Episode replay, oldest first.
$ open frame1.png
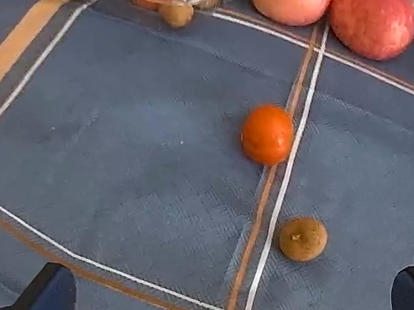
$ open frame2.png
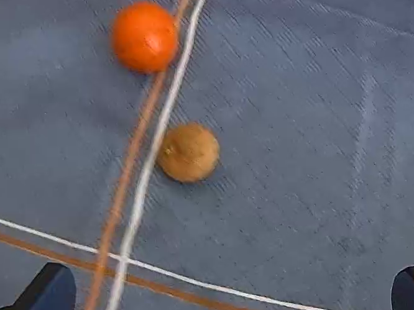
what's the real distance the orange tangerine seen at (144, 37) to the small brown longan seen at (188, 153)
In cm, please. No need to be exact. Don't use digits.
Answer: Six centimetres
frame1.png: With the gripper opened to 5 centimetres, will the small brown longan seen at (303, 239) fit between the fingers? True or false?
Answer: True
